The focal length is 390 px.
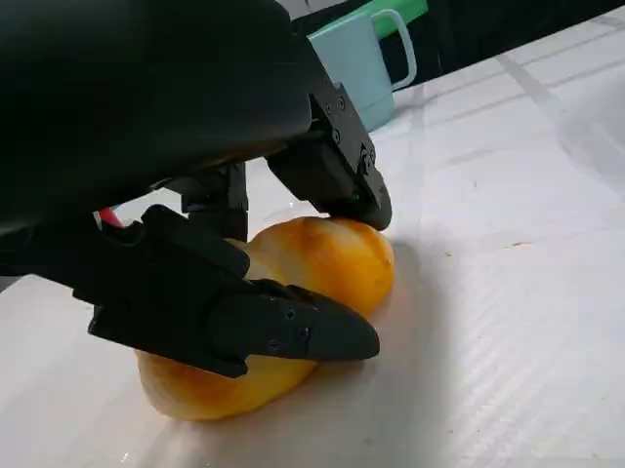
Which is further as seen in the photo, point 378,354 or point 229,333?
point 378,354

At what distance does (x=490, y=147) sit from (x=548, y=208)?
0.085 meters

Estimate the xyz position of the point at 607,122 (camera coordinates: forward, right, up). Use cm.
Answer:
(19.8, 15.1, 5.9)

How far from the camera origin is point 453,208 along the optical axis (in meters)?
0.192

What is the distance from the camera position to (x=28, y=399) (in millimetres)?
210

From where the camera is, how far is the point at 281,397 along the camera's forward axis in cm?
13.3

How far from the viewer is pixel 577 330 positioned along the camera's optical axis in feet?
0.352

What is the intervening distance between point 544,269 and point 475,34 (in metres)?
0.412

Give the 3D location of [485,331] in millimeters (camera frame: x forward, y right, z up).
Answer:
(120, 53, -30)

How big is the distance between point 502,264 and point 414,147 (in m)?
0.165

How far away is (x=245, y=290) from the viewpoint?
9.8 cm

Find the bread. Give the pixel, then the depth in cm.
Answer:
(332, 257), 13.2 cm

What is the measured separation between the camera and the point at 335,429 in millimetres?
113

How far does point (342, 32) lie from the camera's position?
32.3cm

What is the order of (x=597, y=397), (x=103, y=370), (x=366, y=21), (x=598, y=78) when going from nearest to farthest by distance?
(x=597, y=397)
(x=103, y=370)
(x=598, y=78)
(x=366, y=21)

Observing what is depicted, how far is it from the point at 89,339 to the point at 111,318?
0.647 ft

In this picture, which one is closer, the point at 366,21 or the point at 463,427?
the point at 463,427

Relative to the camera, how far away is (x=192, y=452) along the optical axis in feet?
0.421
